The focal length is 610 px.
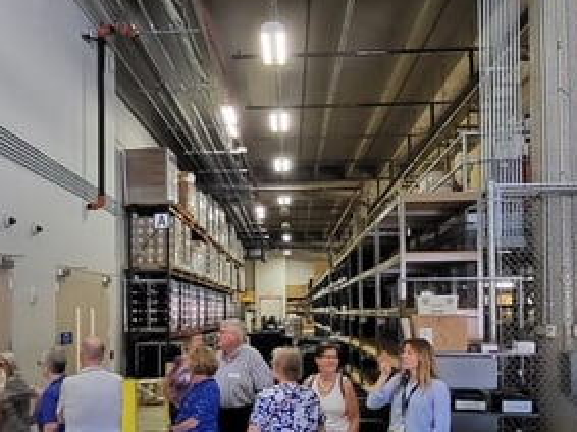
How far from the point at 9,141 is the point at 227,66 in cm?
415

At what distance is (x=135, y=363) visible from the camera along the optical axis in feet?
31.8

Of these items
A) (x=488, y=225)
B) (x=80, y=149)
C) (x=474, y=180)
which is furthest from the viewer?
(x=80, y=149)

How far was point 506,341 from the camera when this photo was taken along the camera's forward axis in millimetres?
5581

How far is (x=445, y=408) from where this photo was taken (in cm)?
356

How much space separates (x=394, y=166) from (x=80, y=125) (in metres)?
8.61

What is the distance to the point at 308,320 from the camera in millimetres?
22365

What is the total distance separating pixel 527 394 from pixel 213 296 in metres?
10.5

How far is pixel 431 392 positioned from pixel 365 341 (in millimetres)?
5643

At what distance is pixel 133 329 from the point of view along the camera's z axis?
382 inches

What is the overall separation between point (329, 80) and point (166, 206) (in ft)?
11.2

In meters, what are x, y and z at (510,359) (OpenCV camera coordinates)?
(2.12, 1.36, 5.43)

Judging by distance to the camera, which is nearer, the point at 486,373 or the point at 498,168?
the point at 486,373

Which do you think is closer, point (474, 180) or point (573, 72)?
point (573, 72)

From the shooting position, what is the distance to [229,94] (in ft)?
32.2

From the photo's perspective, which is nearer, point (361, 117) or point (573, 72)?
point (573, 72)

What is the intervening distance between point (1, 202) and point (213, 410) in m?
2.88

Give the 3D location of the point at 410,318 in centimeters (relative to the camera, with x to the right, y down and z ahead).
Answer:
(102, 86, 491)

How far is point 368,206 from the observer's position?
16.4 m

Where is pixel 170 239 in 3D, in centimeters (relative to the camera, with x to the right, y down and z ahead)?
(-178, 44, 1007)

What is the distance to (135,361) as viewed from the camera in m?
9.70

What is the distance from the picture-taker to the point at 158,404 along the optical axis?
36.9 ft

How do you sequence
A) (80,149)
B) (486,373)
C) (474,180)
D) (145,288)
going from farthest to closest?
(145,288), (80,149), (474,180), (486,373)
